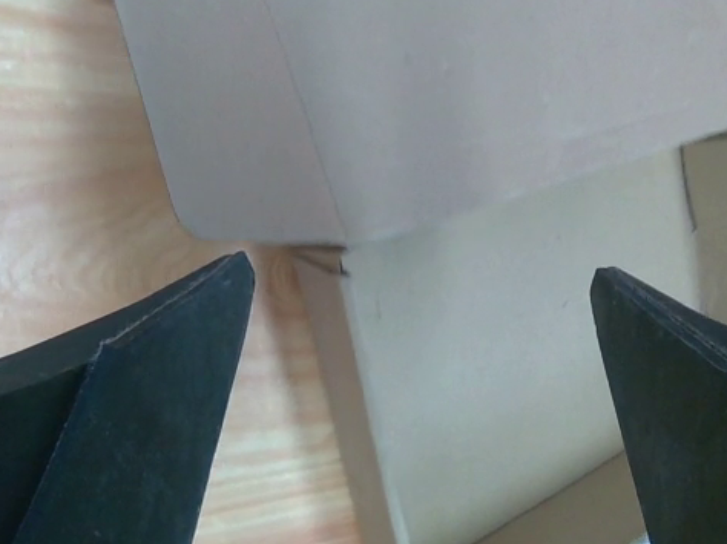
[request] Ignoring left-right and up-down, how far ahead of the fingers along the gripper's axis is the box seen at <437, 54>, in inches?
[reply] 4.7in along the approach axis.
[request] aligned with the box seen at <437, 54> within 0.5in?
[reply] Nope
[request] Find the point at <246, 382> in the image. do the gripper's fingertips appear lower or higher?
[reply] In the image, the gripper's fingertips appear higher than the point at <246, 382>.
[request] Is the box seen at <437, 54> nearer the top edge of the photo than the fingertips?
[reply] Yep.
